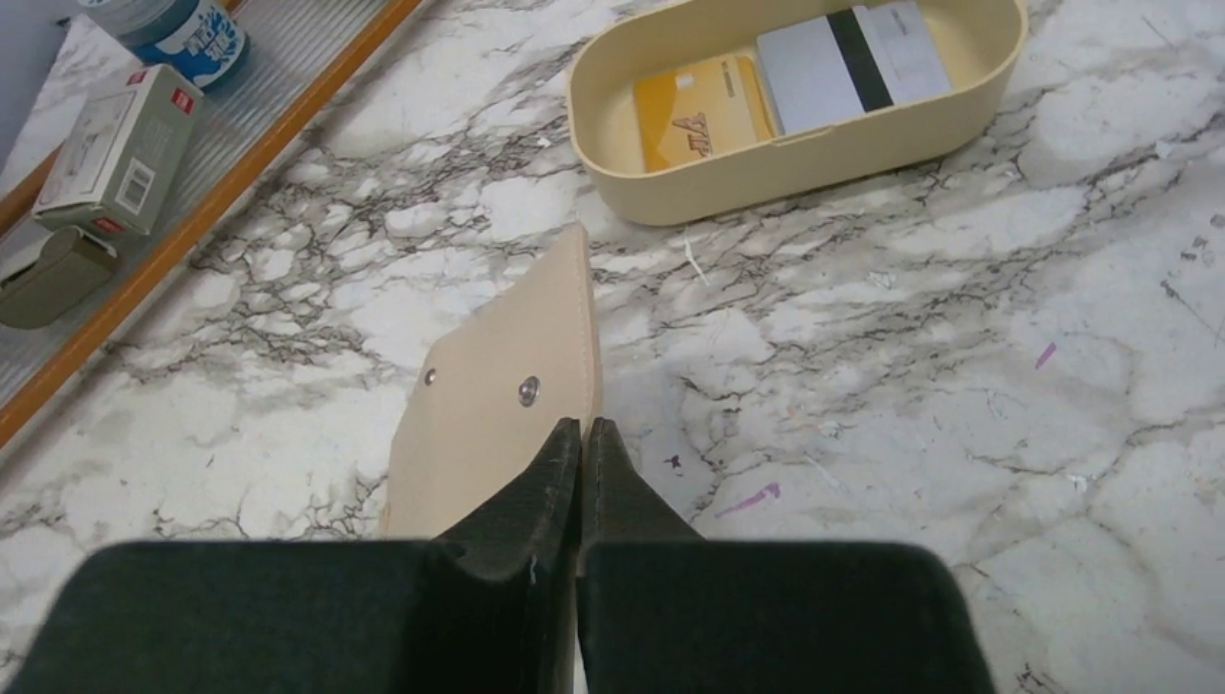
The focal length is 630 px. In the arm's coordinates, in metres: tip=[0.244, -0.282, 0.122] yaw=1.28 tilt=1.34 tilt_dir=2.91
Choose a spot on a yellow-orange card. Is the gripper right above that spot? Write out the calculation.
Yellow-orange card: pixel (699, 104)
Going straight down, the gripper lands at: (665, 522)
Error right in the image ≈ 0.028 m
Error up in the image ≈ 0.200 m
Image right, in the arm's axes = (cos(yaw), sin(yaw)) = (cos(1.28), sin(1.28)) = (0.287, 0.958)
Image up, in the arm's axes = (-sin(yaw), cos(yaw)) = (-0.958, 0.287)
Move = error right × image right + error up × image up = 0.028 × (0.287, 0.958) + 0.200 × (-0.958, 0.287) = (-0.184, 0.084) m
Goal = tip + move = (0.244, -0.282) + (-0.184, 0.084) = (0.060, -0.198) m
Distance to move = √((-0.184)² + 0.084²) = 0.202 m
Lined up (within 0.02 m)? 0.202 ≥ 0.02, so no
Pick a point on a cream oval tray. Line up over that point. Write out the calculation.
Cream oval tray: pixel (695, 29)
Going straight down, the gripper lands at: (665, 522)
Error right in the image ≈ 0.030 m
Error up in the image ≈ 0.237 m
Image right, in the arm's axes = (cos(yaw), sin(yaw)) = (cos(1.28), sin(1.28)) = (0.287, 0.958)
Image up, in the arm's axes = (-sin(yaw), cos(yaw)) = (-0.958, 0.287)
Move = error right × image right + error up × image up = 0.030 × (0.287, 0.958) + 0.237 × (-0.958, 0.287) = (-0.218, 0.097) m
Goal = tip + move = (0.244, -0.282) + (-0.218, 0.097) = (0.026, -0.185) m
Distance to move = √((-0.218)² + 0.097²) = 0.239 m
Lined up to begin with (within 0.02 m)? 0.239 ≥ 0.02, so no
